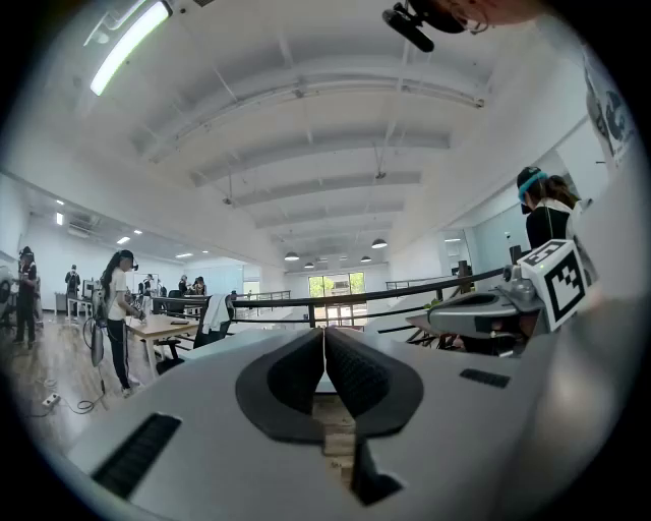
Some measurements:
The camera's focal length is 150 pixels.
How long would a straight line from the point at x=457, y=180 to the point at x=301, y=118 be? Answer in feet.
11.2ft.
What's the range from the camera to the point at x=193, y=177? Answer in feet.
8.5ft.
What's the straight distance from the point at x=344, y=251 over to the point at x=397, y=205? Answer in feet.
8.6ft.
How far back from the lens is the point at x=301, y=118? Answer in feet.
6.6ft.
quick q: the point at x=457, y=180 under 6.4ft from the cam? Write 1 for yes and 0 for no.
0
please estimate depth for the point at x=397, y=205
Answer in feet.
16.2ft.
